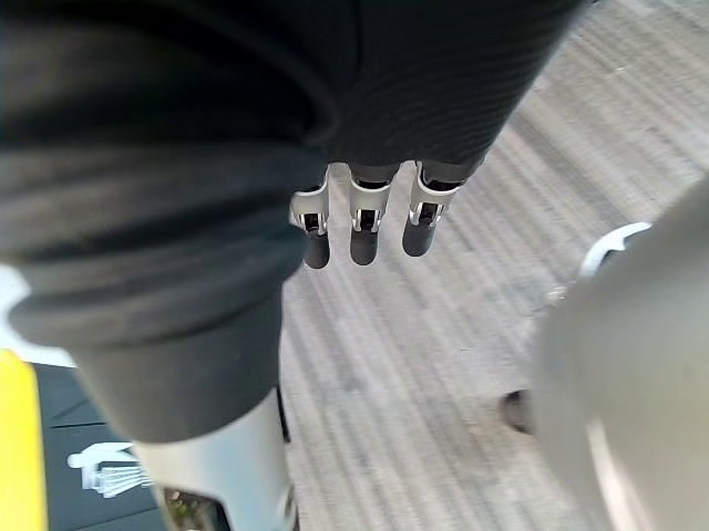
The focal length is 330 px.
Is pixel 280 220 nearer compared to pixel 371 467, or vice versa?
pixel 280 220

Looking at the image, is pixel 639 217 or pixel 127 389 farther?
pixel 639 217

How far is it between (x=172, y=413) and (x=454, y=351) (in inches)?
22.24

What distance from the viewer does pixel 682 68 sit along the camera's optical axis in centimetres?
51.3

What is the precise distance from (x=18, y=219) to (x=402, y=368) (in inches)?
23.65

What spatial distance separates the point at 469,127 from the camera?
0.078m

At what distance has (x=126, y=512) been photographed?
422 millimetres

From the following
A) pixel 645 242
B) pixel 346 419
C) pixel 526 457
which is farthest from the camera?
pixel 346 419

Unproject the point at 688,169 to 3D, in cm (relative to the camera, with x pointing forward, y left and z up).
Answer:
(48.2, -50.6, 16.3)

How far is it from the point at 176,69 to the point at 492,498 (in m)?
0.628

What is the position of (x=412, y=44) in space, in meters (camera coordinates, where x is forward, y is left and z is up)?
(0.051, -0.010, 0.036)

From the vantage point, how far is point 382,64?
54mm

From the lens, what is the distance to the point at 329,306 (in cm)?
69.5

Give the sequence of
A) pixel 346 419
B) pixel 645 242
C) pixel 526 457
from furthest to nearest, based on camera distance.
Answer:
pixel 346 419
pixel 526 457
pixel 645 242

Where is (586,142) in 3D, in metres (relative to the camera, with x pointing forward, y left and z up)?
(0.552, -0.400, 0.229)

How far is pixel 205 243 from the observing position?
1.99 inches

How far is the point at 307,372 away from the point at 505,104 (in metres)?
0.660

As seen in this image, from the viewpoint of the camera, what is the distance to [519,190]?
1.906 feet

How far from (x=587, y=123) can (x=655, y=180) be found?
0.465 feet

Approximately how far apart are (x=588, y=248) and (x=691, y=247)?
0.421m

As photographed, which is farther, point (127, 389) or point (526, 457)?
point (526, 457)

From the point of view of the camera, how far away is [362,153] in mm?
79

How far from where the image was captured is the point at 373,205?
0.485 ft
